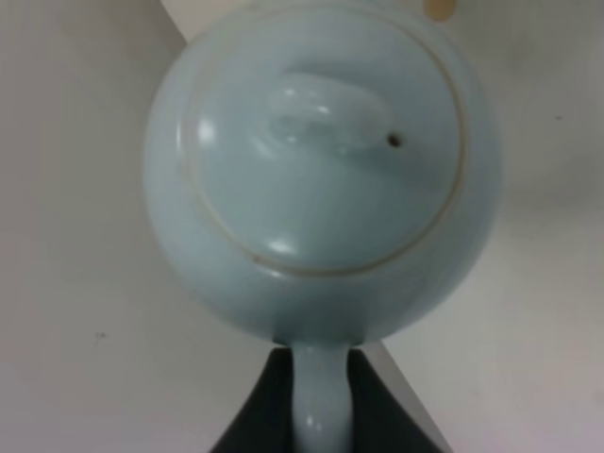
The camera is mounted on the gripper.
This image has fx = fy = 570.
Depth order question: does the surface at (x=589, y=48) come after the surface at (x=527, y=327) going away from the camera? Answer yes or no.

No

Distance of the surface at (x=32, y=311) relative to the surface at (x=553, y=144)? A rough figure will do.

Approximately 27 centimetres.

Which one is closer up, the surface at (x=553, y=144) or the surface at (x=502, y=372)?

The surface at (x=553, y=144) is closest.

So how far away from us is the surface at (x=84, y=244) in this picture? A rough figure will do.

That's 33 centimetres.

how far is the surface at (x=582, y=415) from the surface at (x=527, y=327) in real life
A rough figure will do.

It comes to 5 centimetres.

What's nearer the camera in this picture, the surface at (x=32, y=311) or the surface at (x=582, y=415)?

That would be the surface at (x=582, y=415).

